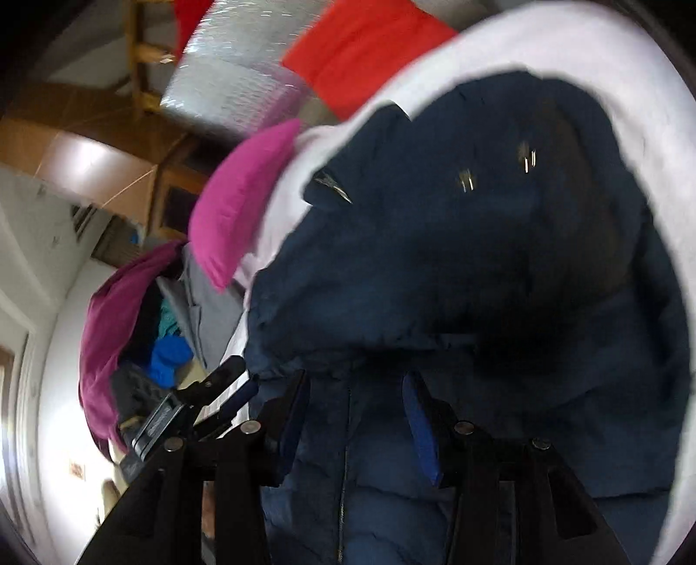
The spot at (293, 185) lies at roughly 50 centimetres from the camera.
In this image, the depth of the spot at (399, 282) is roughly 20 centimetres.
The photo places the spot at (269, 164) at a depth of 46 centimetres.
From the viewpoint of this photo, the spot at (544, 495) is 4 centimetres away.
Seen from the camera, the spot at (372, 397) lies at a depth of 19 centimetres.
